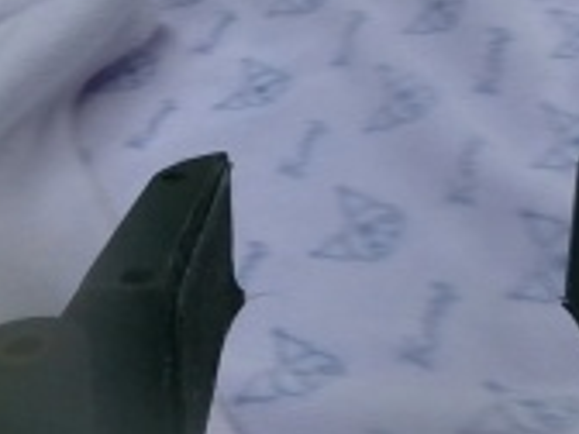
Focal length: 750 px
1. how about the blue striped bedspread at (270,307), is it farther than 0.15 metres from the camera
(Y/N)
I can't find the blue striped bedspread in this picture.
2. Do you think the surface at (146,432) or the printed cloth at (435,80) is closer to the camera?
The surface at (146,432).
